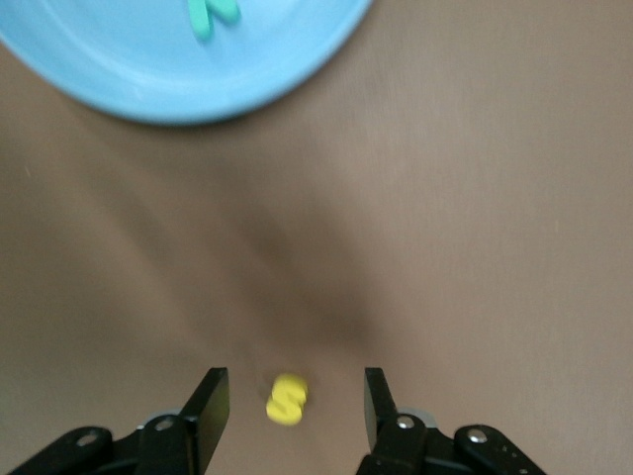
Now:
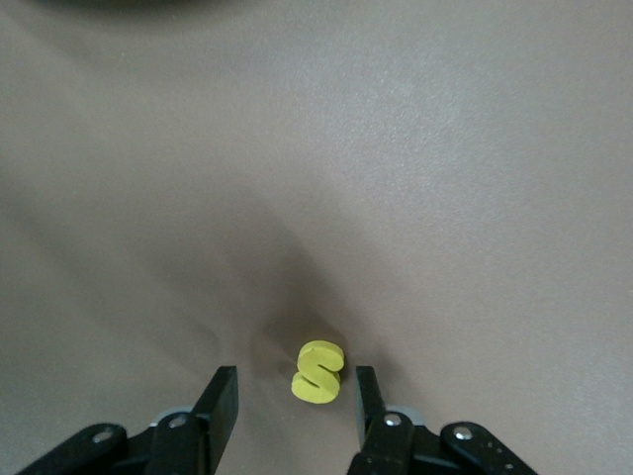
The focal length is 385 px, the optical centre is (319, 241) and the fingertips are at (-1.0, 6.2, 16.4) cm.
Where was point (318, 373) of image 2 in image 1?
[287, 400]
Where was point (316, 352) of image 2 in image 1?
[285, 383]
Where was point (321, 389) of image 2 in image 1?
[288, 414]
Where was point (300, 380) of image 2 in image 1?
[272, 404]
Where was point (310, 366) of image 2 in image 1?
[281, 394]
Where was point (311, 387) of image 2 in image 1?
[280, 411]
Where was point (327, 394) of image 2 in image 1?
[293, 419]
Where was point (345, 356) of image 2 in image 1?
[308, 388]
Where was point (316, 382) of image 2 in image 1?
[285, 408]
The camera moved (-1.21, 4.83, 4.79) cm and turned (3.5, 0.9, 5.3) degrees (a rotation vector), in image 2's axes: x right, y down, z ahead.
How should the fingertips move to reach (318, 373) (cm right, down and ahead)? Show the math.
Match in image 1: (287, 400)
Lens distortion: small
With the camera's turn undone = (287, 400) rotated by (-3.5, -0.9, -5.3) degrees = (296, 431)
Parallax in y = 431 - 373 = 58 px
Pixels from centre = 431 - 241 = 190 px
Depth = (focal length * move down - pixels from centre * move ahead) / parallax = (385 * 4.83 - 190 * 4.79) / 58 = (1859.55 - 910.1) / 58 = 949.45 / 58 = 16.4 cm
Right of the camera = (x - centre x) * depth / focal length = (318 - 319) * 16.4 / 385 = 0.0 cm
Down from the camera = (y - centre y) * depth / focal length = (373 - 241) * 16.4 / 385 = 5.6 cm
From the fingertips = (right, down, depth) - fingertips = (0.0, 5.6, 16.4) - (-1.0, 6.2, 16.4) = (1.0, -0.6, 0.0) cm
Is that point where the fingertips would close? yes
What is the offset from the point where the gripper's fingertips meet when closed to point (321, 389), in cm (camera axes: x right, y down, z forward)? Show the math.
Match in image 1: (288, 414)
Lens distortion: small
With the camera's turn undone = (288, 414) rotated by (-3.5, -0.9, -5.3) degrees = (299, 446)
Parallax in y = 446 - 389 = 57 px
Pixels from centre = 446 - 241 = 205 px
Depth = (focal length * move down - pixels from centre * move ahead) / parallax = (385 * 4.83 - 205 * 4.79) / 57 = (1859.55 - 981.95) / 57 = 877.6 / 57 = 15.4 cm
Right of the camera = (x - centre x) * depth / focal length = (321 - 319) * 15.4 / 385 = 0.1 cm
Down from the camera = (y - centre y) * depth / focal length = (389 - 241) * 15.4 / 385 = 5.9 cm
From the fingertips = (right, down, depth) - fingertips = (0.1, 5.9, 15.4) - (-1.0, 6.2, 16.4) = (1.1, -0.3, -1.0) cm
Is that point where the fingertips would close? yes
